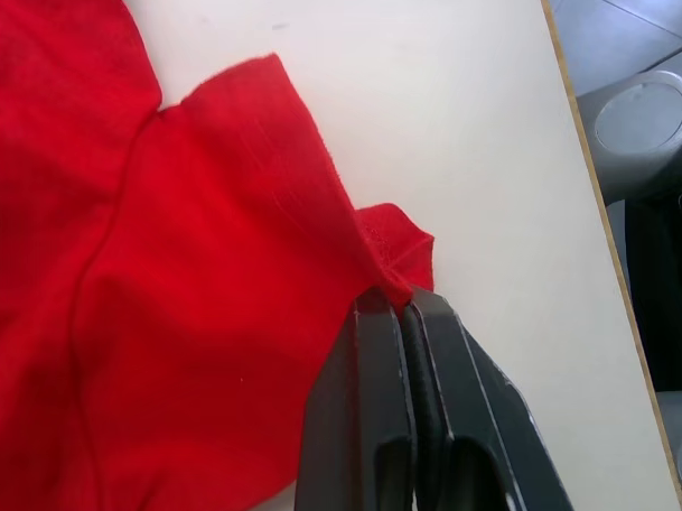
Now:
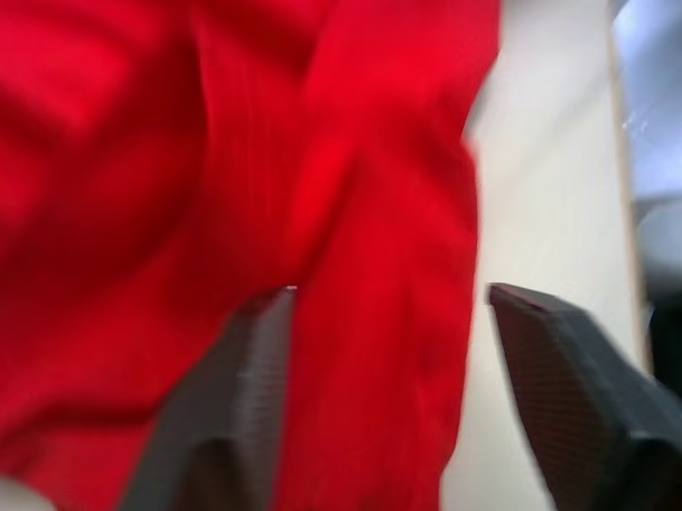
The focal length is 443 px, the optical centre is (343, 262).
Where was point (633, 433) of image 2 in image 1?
on the gripper
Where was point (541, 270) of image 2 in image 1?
[508, 254]
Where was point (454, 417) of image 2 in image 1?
hidden
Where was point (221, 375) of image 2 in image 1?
on the gripper
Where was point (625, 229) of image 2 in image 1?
[583, 175]
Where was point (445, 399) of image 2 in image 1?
hidden
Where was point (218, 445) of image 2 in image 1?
on the gripper
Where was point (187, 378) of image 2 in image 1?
on the gripper
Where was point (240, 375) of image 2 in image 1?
on the gripper
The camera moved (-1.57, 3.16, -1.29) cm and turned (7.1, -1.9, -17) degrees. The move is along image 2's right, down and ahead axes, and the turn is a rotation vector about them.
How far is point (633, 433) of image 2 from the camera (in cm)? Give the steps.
In image 1: it moves with the camera, so can't triangulate
Depth by eye ~ 5.5 cm
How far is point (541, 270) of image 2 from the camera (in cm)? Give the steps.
In image 1: (508, 254)
Lens distortion: small
With the camera's turn undone = (508, 254) rotated by (-7.1, 1.9, 17) degrees = (514, 361)
Disparity in y = 361 - 270 = 91 px
Pixels from centre = 361 - 262 = 99 px
Depth = (focal length * move down - pixels from centre * move ahead) / disparity = (443 * 3.16 - 99 * (-1.29)) / 91 = (1399.88 - (-127.71)) / 91 = 1527.59 / 91 = 16.8 cm
